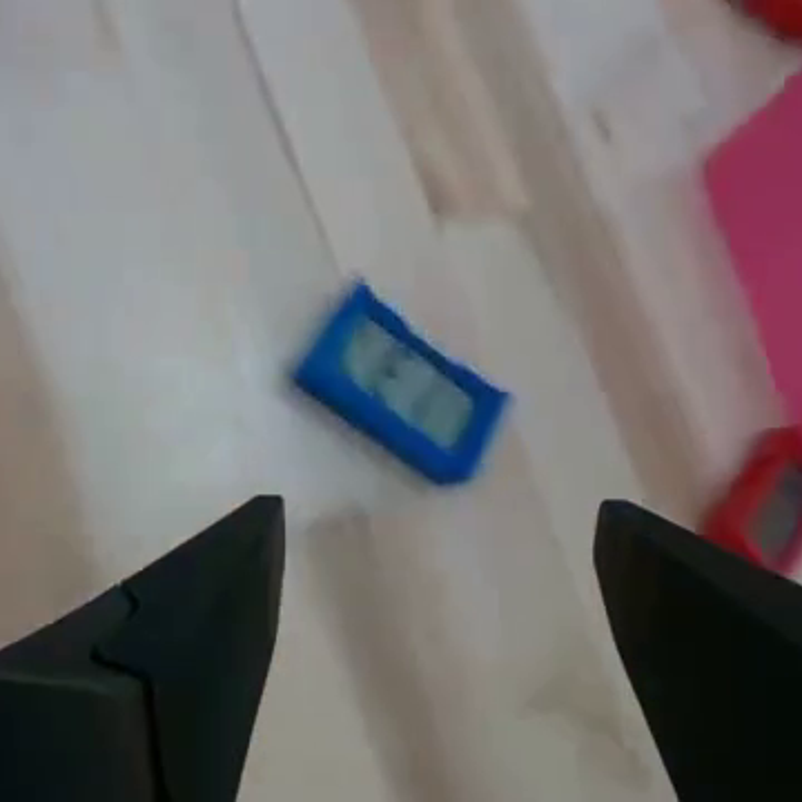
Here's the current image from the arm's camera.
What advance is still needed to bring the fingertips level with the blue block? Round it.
Roughly 11 cm
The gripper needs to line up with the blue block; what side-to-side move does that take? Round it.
Left by 1 cm
